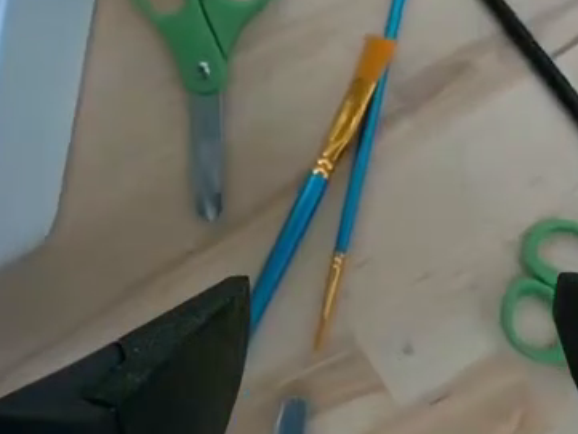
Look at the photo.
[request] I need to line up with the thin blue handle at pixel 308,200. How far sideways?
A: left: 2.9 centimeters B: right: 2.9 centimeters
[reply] A
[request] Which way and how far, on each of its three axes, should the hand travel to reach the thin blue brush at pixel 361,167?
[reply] left: 0.9 centimeters / up: 0.1 centimeters / forward: 9.7 centimeters
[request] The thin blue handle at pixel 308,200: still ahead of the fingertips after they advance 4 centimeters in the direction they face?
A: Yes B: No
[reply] A
